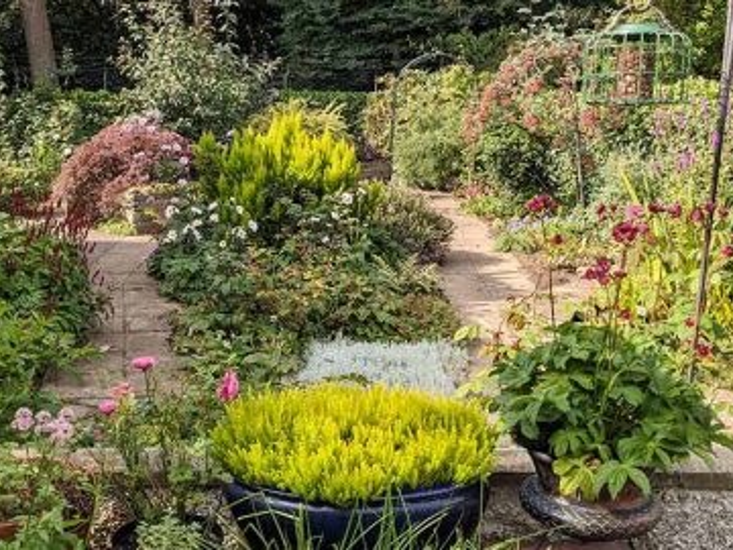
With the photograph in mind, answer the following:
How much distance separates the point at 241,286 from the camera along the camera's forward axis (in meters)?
5.99

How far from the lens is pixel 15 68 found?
56.2ft

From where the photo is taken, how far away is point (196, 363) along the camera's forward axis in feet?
17.0

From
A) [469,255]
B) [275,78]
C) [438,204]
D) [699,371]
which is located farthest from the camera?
[275,78]

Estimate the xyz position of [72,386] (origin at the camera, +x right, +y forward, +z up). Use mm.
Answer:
(-1403, 5017, -530)

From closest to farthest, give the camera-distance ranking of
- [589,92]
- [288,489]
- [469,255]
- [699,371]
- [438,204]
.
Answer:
[288,489] → [699,371] → [589,92] → [469,255] → [438,204]

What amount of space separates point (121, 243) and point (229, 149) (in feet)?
5.12

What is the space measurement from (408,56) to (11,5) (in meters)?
6.93

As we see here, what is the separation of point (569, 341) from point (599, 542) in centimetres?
63

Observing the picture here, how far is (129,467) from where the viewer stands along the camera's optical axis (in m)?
3.27

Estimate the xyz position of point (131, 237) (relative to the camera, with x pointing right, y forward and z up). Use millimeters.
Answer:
(-2109, 9476, 339)

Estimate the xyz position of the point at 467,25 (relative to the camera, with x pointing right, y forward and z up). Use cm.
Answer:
(175, 1886, 435)

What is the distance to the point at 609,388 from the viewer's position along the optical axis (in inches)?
130

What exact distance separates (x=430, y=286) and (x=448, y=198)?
5.34 metres

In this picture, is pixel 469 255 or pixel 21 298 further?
pixel 469 255

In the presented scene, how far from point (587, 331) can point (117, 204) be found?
6.07 m

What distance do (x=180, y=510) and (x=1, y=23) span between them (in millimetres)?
16152

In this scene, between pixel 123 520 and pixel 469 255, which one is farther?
pixel 469 255

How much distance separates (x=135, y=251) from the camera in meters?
8.55

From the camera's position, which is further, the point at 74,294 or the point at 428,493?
the point at 74,294

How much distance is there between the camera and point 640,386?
3.39m

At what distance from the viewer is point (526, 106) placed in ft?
35.2

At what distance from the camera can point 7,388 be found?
14.2ft
